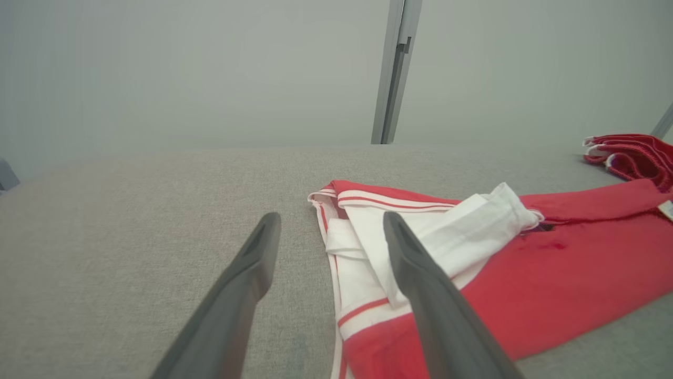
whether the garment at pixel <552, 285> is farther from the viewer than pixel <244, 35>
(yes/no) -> no
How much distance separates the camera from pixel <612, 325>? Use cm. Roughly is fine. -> 16 centimetres
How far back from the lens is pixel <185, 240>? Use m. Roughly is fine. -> 0.21 metres
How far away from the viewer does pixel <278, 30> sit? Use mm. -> 519 millimetres
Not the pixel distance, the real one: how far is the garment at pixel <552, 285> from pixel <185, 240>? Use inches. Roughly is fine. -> 11 inches
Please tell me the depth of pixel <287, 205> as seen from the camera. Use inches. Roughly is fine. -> 10 inches
